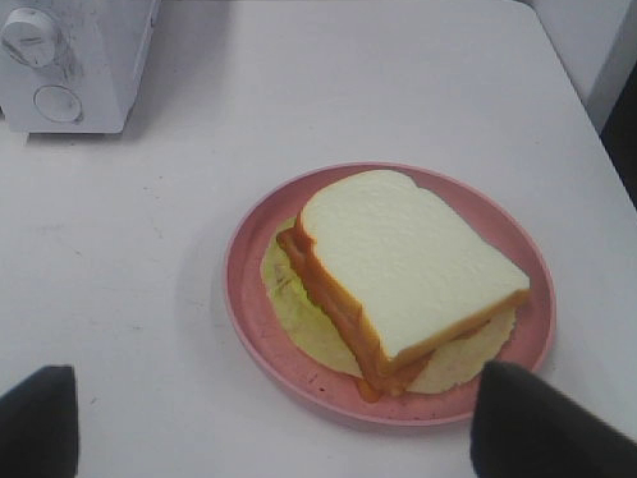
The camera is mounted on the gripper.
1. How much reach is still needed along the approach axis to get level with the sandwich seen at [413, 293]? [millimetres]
234 mm
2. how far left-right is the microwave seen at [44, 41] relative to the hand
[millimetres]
left by 151 mm
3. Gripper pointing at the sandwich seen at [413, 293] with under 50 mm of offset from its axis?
nope
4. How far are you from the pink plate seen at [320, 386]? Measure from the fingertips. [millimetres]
270 mm
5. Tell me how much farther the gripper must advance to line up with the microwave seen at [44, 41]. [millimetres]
363 mm
